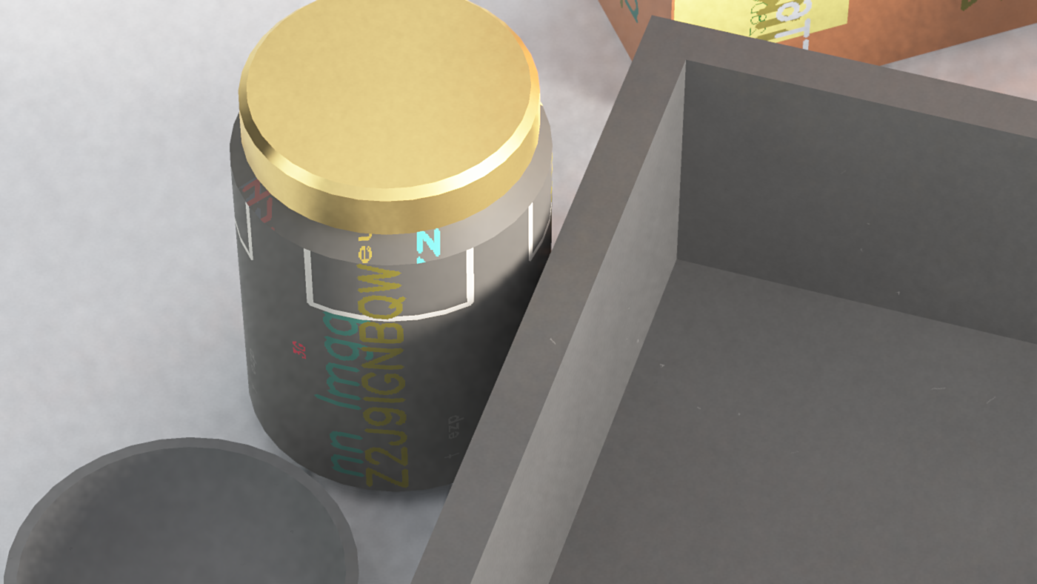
the spot at pixel (557,386) distance from the jar near (386,230) - 0.05 metres
range to the spot at pixel (89,26) - 1.03 metres
the jar near (386,230) distance from lens - 0.85 metres
